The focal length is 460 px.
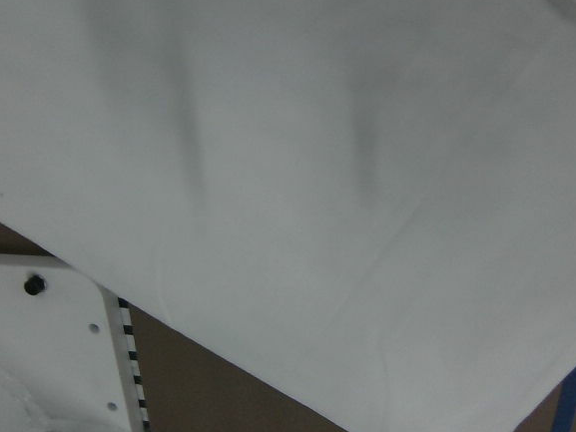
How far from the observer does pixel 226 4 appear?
208mm

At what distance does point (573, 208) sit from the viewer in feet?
0.718

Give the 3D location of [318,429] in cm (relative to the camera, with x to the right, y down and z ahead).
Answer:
(2.0, 13.5, 29.2)

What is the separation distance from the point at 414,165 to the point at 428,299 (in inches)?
2.94

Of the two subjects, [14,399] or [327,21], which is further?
[14,399]

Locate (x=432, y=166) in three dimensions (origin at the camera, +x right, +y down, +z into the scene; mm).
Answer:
(69, -24, 222)

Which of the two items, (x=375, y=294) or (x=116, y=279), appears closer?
(x=375, y=294)

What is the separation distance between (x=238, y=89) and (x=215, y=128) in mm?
23

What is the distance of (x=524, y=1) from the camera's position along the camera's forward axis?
192 mm

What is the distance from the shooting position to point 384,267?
24.4 centimetres

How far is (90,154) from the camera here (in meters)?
0.244

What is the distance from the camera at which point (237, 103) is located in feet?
0.734

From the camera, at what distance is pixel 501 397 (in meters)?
0.261

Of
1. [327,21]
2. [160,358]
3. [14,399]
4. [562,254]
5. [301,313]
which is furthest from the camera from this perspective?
[14,399]

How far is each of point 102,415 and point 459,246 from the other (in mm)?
258

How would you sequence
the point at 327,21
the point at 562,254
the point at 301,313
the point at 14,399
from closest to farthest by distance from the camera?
the point at 327,21, the point at 562,254, the point at 301,313, the point at 14,399

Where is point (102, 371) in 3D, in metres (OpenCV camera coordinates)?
(-0.121, 0.101, 0.299)

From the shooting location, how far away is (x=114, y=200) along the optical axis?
9.93 inches

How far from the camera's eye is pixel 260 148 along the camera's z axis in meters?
0.230

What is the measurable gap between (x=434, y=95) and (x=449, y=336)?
13.0 cm

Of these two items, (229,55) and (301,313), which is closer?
(229,55)

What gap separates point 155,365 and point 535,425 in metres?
0.231

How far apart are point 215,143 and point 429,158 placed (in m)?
0.105
